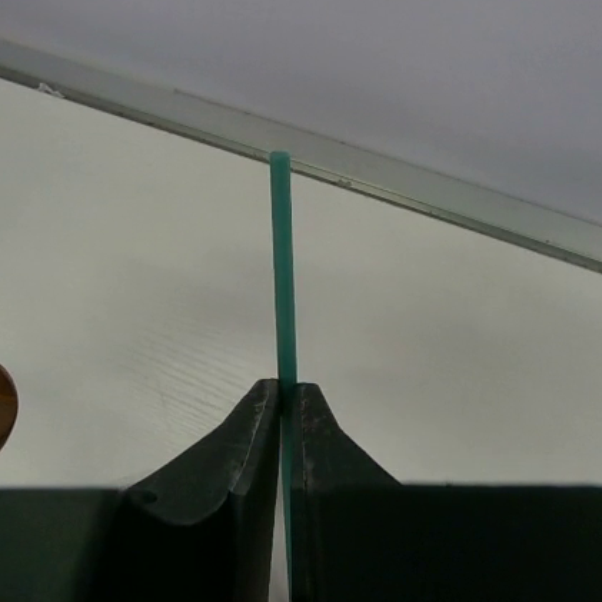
Operator: if the hand moves 10in straight ahead, does it still fall short of the metal strip located at (499, 213)
Return JSON.
Robot: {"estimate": false}
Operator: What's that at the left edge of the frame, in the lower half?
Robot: It's a brown, rounded object that's mostly cut off by the edge of the picture.
Operator: Give me the side offset to the metal strip located at (499, 213), measured from the fingertips. Answer in inches. Return JSON. Count right as positive.
Robot: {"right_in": 4.1}
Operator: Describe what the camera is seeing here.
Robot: Two black gripper fingers pinch a slim green rod over an off-white surface, with a grey strip running diagonally across the top and a bit of something brown at the left.
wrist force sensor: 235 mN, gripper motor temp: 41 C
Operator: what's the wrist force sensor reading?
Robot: 235 mN
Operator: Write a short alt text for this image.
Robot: A dark robot gripper holds a thin teal stick above a pale surface.
